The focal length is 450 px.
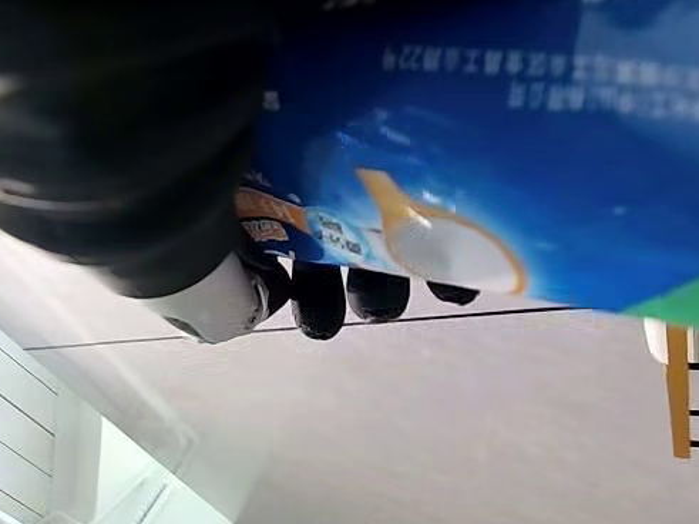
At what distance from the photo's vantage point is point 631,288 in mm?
65

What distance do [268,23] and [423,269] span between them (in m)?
0.049

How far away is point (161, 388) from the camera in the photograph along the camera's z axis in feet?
3.115

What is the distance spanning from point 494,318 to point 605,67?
1.718 ft

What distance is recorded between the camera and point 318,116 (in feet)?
0.242

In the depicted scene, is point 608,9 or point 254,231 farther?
point 254,231

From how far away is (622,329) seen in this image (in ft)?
1.645

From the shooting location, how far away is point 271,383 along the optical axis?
2.572ft

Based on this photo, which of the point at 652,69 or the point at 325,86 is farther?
the point at 325,86

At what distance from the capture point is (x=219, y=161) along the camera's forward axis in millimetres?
70

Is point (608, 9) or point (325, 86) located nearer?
point (608, 9)

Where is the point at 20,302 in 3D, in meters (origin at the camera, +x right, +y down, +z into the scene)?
(-0.675, 0.083, 0.908)

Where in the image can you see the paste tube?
[578,134]

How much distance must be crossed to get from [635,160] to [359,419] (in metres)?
0.763

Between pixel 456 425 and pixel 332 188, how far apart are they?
2.222 ft

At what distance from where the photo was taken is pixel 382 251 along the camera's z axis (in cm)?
8.8

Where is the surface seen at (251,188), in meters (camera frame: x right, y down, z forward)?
(-0.020, -0.015, 0.092)

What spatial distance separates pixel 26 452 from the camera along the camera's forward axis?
176.1 cm
